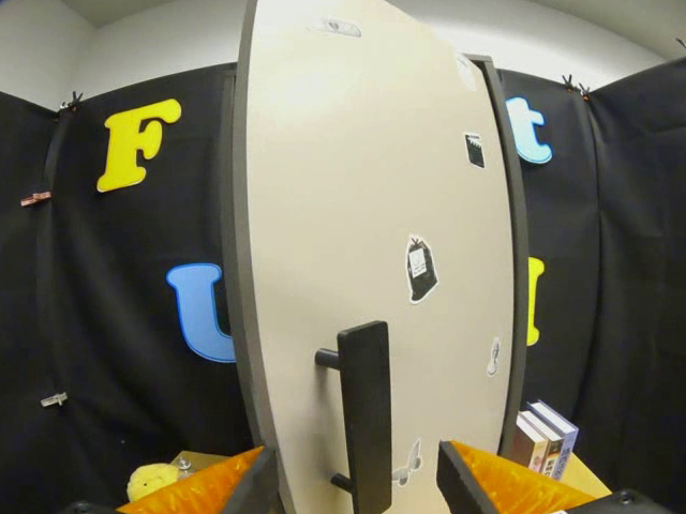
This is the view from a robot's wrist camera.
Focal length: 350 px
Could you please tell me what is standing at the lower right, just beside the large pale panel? It is a small group of upright books.
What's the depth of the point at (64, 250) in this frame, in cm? 76.9 cm.
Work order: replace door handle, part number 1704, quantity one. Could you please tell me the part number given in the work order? Part number 1704
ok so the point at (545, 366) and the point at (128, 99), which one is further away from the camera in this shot The point at (545, 366).
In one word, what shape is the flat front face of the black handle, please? Rectangular
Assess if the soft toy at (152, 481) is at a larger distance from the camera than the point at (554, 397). No.
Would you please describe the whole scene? A large beige door or panel with several stickers and a black handle fills the middle of the view, with black fabric hung on both sides. Colourful yellow and blue letters are attached to the fabric, and a fuzzy yellow item and some books sit near the bottom. Two orange gripper fingers reach in from the lower edge.
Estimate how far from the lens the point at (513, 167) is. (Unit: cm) 39.5 cm.
